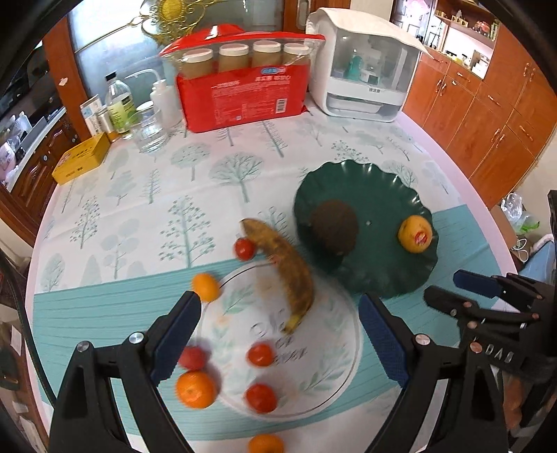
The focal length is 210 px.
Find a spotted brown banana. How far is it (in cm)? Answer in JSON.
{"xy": [285, 272], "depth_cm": 24.1}
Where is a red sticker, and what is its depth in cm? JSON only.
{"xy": [422, 238], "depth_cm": 24.7}
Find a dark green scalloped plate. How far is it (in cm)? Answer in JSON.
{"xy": [383, 275], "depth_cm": 26.1}
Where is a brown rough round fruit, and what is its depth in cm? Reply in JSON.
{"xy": [333, 225], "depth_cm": 24.8}
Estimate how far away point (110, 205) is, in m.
0.316
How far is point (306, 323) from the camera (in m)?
0.239
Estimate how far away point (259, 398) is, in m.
0.172
